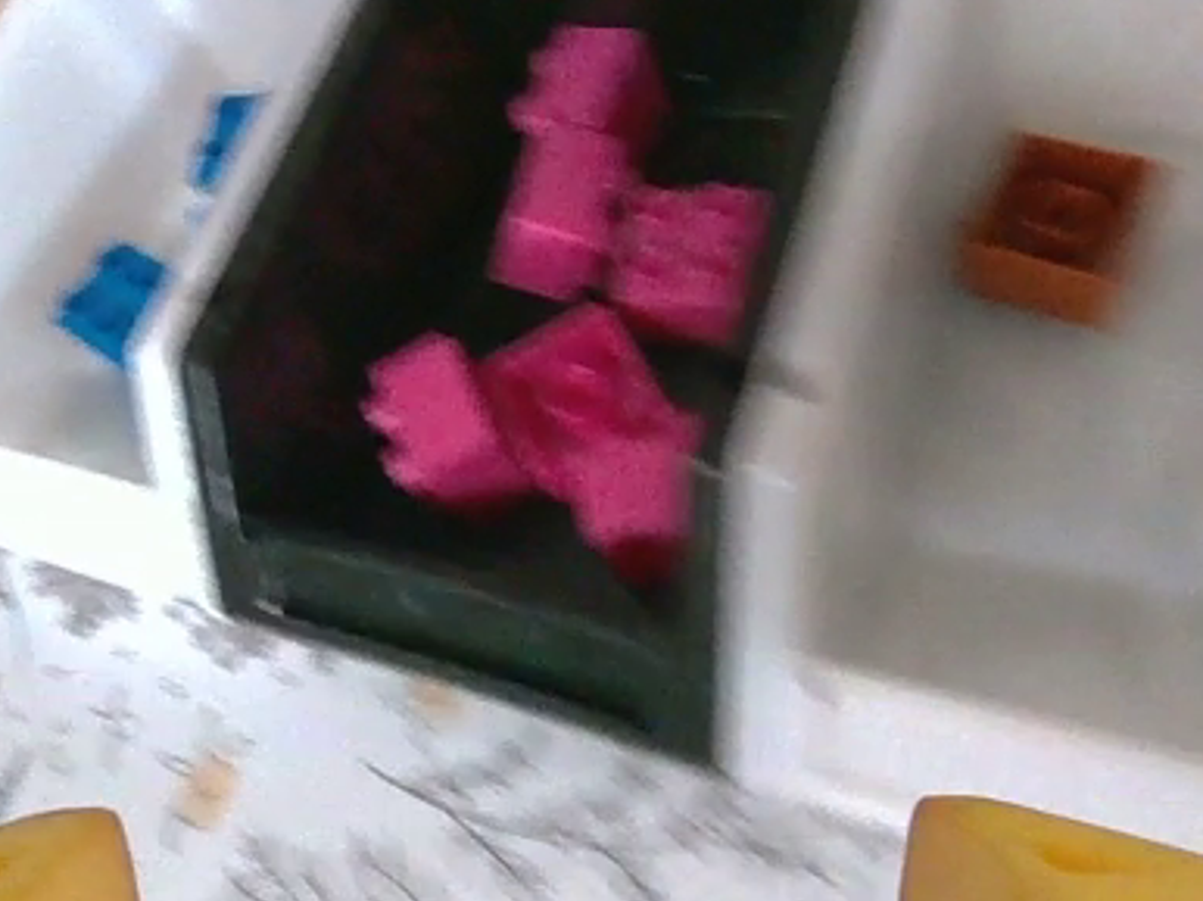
If you measured the pink brick at (553, 238) with a tape, what would you get along its longest side, in metres? A rough figure will do. Just the number.
0.04
Guess how far the pink lego at (687, 247) is from the lens. Report lengths in metres. A rough figure will do. Just the number.
0.28
More than 0.011 metres wide: is that true of the pink brick at (553, 238)?
yep
Say the depth of the pink brick at (553, 238). Report lengths in metres. A rough figure will do. Just the number.
0.29
